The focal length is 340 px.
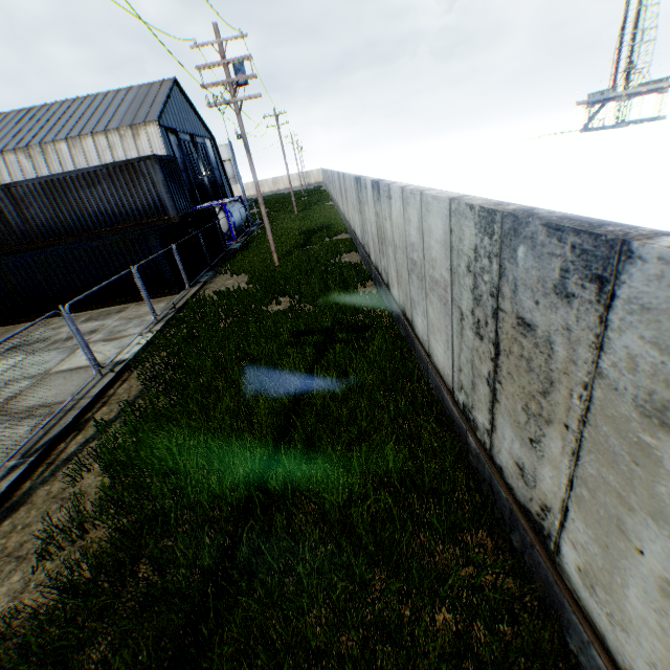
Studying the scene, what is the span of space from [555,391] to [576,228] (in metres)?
1.21

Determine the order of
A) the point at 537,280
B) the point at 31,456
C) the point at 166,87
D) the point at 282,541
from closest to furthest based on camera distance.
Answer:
1. the point at 537,280
2. the point at 282,541
3. the point at 31,456
4. the point at 166,87

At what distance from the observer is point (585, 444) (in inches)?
91.0

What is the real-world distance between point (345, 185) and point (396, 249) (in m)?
12.0

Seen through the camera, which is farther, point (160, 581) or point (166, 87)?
point (166, 87)

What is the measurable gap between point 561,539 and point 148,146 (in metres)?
46.0

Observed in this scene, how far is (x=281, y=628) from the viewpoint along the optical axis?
3377 mm

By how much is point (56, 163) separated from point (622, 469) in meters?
51.2

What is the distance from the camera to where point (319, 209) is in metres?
35.2

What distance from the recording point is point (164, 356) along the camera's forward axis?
9898 millimetres

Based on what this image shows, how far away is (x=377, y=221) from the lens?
9.58m

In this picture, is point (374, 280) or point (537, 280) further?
point (374, 280)

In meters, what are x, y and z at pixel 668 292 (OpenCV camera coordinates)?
(1.54, -0.20, 1.54)

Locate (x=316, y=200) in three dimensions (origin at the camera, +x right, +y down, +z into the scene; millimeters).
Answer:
(-2562, -18811, 46844)

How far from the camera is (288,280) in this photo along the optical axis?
1419cm

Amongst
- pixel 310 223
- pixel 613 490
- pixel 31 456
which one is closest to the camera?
pixel 613 490

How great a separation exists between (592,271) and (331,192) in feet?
138

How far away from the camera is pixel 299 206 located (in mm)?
41531

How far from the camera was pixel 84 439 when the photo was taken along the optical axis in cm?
741

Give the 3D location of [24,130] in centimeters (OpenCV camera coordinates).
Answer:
(-3637, -2398, 3925)

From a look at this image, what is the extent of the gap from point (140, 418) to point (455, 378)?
6.55 metres

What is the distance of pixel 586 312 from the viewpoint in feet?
6.81

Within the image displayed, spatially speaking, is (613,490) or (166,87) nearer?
(613,490)
